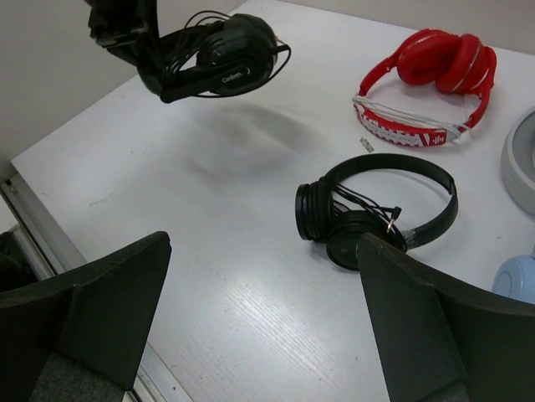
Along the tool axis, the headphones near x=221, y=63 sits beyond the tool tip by 27.2 cm.
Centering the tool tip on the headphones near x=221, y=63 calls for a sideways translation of 5.6 cm left.
